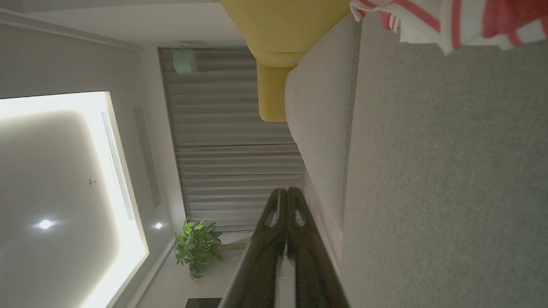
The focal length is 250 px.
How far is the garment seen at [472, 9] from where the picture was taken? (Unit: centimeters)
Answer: 8.8cm
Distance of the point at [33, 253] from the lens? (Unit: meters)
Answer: 1.961m
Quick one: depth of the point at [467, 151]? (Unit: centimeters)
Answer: 14.5cm
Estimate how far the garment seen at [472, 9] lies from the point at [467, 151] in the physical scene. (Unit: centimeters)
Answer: 9.0cm
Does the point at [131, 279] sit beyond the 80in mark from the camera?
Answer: Yes
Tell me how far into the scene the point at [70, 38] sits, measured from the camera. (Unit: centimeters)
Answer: 231.5cm
